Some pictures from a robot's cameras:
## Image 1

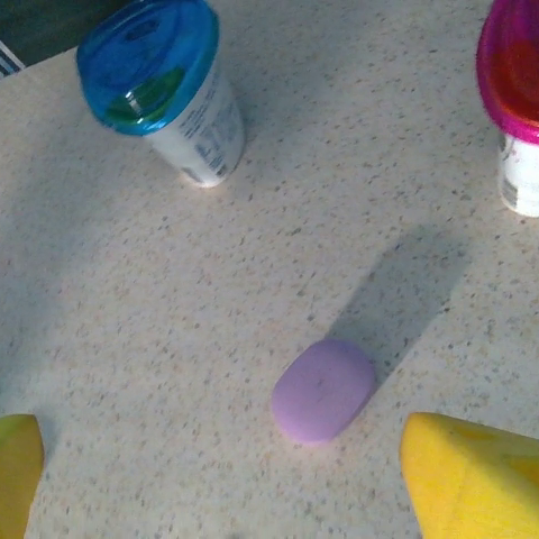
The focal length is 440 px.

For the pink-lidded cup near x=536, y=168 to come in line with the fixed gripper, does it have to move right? no
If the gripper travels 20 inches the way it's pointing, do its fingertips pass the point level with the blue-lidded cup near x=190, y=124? yes
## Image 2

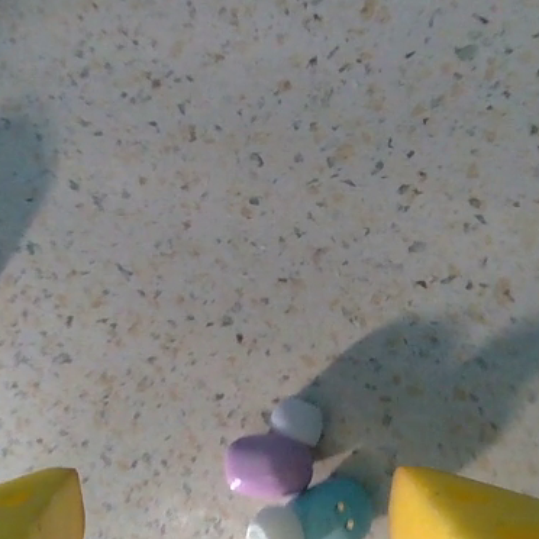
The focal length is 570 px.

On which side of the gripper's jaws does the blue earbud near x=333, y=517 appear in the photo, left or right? right
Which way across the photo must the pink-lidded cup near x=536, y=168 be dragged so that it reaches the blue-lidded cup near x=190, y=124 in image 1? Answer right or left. left
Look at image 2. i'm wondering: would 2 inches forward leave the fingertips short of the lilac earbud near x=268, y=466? no
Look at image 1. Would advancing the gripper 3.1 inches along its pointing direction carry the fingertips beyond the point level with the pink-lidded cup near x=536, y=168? no
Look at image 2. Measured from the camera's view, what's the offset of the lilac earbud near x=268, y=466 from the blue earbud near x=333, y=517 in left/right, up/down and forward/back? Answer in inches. 0.5 to the left, 0.4 up, 0.3 forward
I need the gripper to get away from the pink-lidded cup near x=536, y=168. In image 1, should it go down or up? down
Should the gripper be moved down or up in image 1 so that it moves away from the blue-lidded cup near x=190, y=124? down
